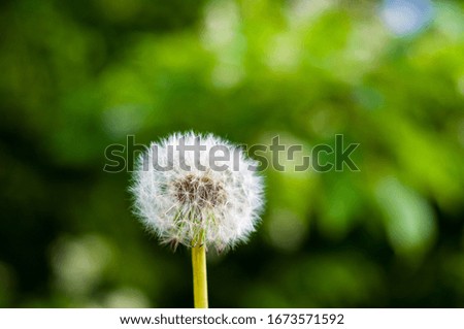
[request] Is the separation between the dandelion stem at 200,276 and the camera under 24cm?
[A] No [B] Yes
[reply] A
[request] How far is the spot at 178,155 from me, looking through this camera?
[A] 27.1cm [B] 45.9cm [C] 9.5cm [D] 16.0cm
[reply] B
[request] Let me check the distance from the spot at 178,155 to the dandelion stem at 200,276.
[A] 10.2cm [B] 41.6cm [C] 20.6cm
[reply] A
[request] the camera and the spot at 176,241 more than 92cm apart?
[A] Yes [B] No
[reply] B
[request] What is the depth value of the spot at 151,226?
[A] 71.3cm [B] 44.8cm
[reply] B
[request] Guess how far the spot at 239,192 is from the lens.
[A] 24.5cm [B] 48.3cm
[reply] B
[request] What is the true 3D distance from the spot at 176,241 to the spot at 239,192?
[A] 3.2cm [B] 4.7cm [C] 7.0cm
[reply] C
